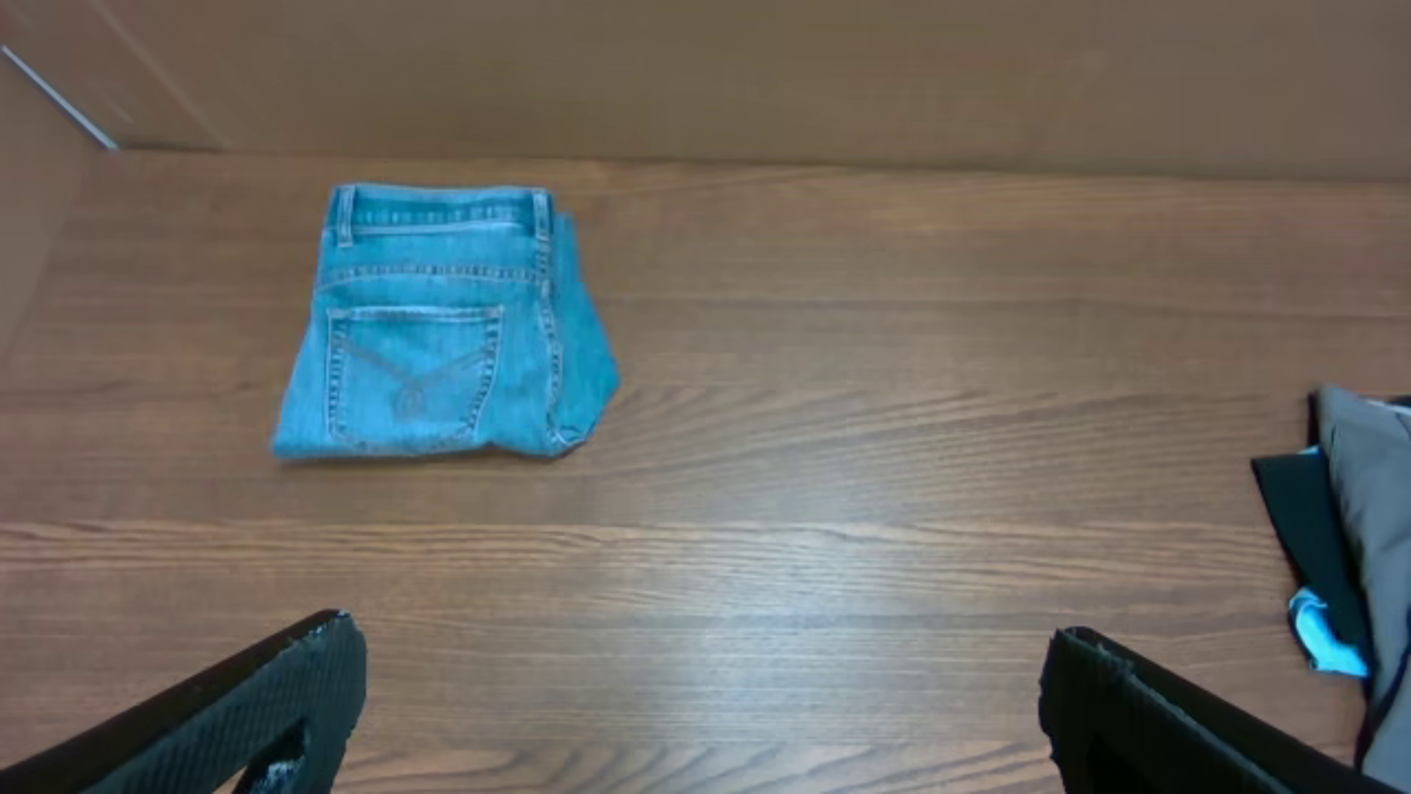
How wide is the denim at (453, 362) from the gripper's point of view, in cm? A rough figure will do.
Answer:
About 24 cm.
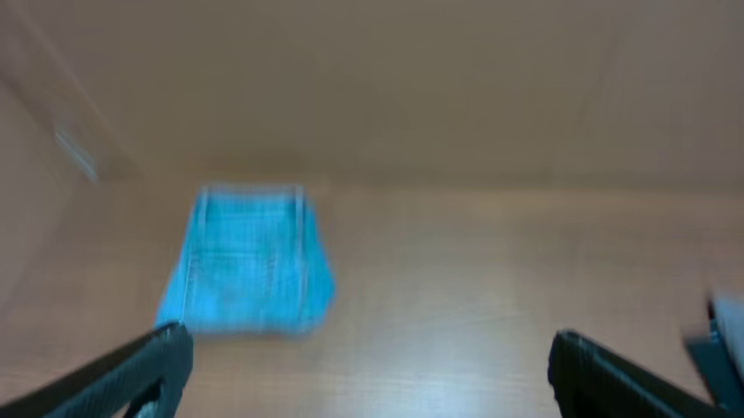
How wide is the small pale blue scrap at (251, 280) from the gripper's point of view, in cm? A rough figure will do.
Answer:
About 24 cm.
